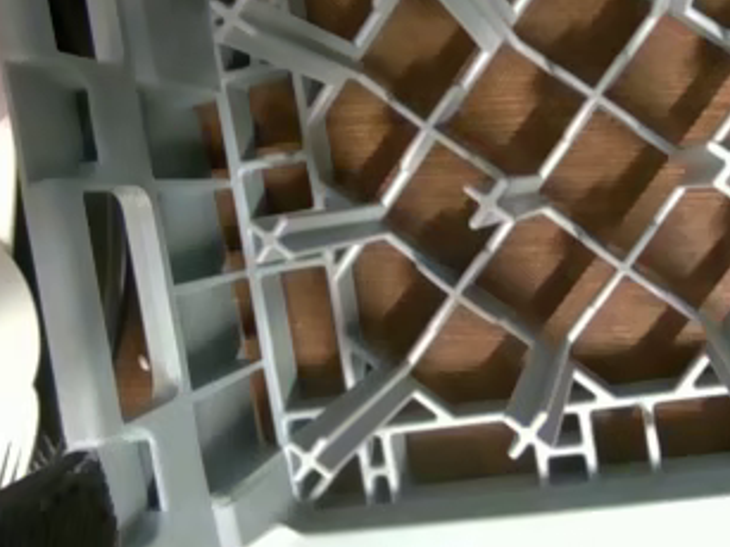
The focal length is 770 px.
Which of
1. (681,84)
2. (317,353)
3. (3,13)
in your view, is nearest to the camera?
(3,13)

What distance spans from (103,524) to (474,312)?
0.181 m

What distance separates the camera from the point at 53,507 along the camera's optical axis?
0.089m

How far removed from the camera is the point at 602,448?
26.1 cm

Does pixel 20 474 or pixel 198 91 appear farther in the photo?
pixel 20 474

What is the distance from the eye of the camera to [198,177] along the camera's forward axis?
0.276 meters

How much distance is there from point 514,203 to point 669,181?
5.4 cm

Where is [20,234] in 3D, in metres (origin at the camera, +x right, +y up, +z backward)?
(-0.130, 0.016, -0.315)

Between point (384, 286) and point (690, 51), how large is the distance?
0.133 m

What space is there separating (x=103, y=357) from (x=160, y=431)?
2.9 cm

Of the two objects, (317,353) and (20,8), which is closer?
(20,8)

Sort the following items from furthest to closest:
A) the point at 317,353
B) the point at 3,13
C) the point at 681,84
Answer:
1. the point at 317,353
2. the point at 681,84
3. the point at 3,13

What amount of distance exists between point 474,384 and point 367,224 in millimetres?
69

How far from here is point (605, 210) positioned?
0.828 feet

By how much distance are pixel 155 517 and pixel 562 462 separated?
0.130m

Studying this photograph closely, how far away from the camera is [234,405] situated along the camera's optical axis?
0.268m

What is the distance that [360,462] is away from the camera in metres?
0.282

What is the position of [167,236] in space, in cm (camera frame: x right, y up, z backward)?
(-5.9, 1.2, -24.6)

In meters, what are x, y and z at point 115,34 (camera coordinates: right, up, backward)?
(-0.073, 0.071, -0.235)

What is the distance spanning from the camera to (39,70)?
0.202m

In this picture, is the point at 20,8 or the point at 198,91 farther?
the point at 198,91

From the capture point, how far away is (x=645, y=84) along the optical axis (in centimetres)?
24.2

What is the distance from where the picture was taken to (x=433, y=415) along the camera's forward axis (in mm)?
271
